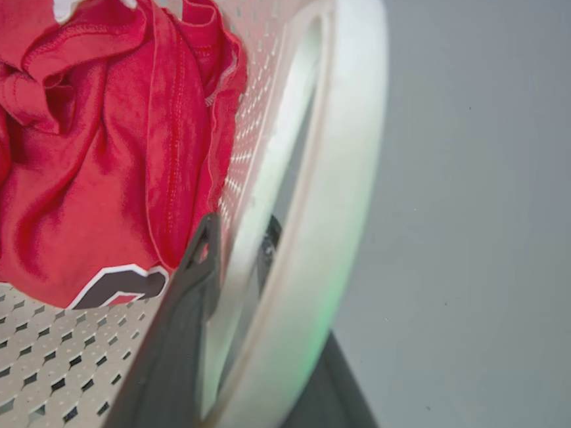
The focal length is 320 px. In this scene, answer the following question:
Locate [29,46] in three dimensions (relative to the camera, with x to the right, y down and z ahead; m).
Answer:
(-0.125, -0.083, 0.136)

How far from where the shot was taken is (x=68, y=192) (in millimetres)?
141

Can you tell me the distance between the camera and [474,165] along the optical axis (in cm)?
30.0

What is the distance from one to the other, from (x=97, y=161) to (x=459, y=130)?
11.15 inches

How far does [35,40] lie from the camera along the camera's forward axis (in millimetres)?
137

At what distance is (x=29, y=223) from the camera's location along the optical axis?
0.443 feet

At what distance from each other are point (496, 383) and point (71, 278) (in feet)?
1.148

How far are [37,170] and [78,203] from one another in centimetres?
2.8

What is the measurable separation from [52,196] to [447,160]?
29.3 centimetres

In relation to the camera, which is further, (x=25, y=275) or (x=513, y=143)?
(x=513, y=143)

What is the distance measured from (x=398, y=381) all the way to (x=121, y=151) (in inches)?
11.11

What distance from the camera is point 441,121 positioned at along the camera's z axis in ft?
0.951

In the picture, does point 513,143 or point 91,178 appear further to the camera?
point 513,143

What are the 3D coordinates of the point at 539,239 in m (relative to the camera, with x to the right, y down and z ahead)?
(0.220, 0.022, 0.315)

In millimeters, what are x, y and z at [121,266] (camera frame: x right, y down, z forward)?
(-77, 25, 143)

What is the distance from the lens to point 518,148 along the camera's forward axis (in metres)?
0.306

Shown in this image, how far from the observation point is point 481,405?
306mm

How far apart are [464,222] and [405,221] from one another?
0.054 meters

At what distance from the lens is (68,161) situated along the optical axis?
14.0cm

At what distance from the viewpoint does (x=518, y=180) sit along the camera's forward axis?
309mm
